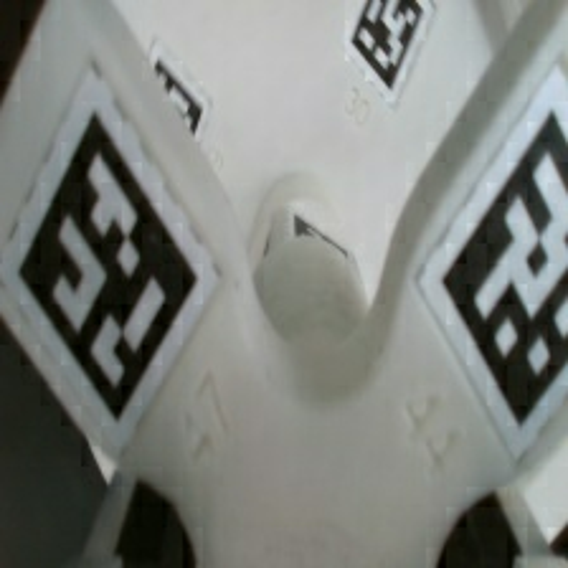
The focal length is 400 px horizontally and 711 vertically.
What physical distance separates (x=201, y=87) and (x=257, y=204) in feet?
0.136

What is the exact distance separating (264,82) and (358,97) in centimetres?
4.3

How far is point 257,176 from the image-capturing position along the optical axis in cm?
15.0

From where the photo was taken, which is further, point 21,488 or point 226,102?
point 21,488

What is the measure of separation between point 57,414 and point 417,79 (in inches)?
7.32

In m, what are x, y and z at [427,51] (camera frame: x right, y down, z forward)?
(0.057, -0.053, 0.165)

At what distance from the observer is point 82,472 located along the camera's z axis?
199 millimetres

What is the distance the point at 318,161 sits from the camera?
0.150 metres

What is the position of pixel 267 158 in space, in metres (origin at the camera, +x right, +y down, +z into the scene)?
(-0.008, -0.025, 0.149)

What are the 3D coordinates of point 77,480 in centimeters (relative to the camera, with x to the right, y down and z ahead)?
(-10.5, 5.6, 20.0)

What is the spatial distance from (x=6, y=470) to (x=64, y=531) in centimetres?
3.3

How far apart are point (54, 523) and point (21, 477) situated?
0.021 m

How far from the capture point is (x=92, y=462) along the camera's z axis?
198 mm

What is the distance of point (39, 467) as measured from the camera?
19.9cm

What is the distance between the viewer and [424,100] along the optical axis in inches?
6.64

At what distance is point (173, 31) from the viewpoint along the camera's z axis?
6.61 inches

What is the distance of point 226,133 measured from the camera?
0.512 ft

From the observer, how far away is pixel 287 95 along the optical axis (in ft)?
0.480

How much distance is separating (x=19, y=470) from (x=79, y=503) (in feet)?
0.102
